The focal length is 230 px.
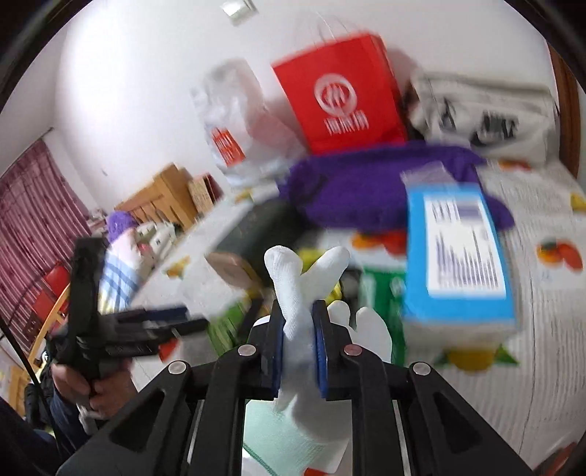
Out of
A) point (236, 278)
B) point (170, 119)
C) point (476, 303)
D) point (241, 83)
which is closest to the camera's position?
point (476, 303)

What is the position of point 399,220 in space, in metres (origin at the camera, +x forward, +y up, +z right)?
(0.256, 0.034, 0.124)

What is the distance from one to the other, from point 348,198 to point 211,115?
0.381 m

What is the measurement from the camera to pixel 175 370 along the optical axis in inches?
2.43

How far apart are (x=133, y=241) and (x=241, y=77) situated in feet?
3.569

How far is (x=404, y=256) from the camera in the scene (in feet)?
0.782

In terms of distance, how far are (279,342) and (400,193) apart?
1.013ft

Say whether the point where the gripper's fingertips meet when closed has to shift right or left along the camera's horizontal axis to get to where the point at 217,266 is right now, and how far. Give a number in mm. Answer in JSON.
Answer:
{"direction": "left", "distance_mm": 108}

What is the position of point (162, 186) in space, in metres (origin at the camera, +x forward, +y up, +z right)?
(0.900, 0.294, -0.639)

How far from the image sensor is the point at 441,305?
12.6 cm

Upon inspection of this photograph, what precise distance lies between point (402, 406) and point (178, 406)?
7.5 cm

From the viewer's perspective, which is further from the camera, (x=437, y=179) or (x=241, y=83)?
(x=241, y=83)

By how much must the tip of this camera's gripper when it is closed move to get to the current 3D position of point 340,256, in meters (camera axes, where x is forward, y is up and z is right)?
(0.008, 0.032, 0.025)

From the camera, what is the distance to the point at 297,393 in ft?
0.287

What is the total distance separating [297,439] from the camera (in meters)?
0.137

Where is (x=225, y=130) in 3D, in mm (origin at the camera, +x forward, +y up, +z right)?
(456, 277, -170)

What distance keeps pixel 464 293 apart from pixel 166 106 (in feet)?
3.555

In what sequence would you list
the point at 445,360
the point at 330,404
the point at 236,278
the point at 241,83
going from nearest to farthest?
the point at 330,404, the point at 445,360, the point at 236,278, the point at 241,83

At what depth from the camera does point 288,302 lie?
0.106 m

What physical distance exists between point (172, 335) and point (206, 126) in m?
0.507

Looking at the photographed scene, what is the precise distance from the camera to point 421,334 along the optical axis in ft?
0.460

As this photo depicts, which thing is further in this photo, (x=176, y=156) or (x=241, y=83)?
(x=176, y=156)

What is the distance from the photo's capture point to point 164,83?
0.605 m

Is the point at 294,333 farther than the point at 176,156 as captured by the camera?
No

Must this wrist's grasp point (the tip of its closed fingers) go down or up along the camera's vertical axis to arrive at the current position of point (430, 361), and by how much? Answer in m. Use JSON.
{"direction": "down", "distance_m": 0.057}

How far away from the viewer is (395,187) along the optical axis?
332mm

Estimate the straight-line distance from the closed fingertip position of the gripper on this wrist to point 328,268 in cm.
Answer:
3.0
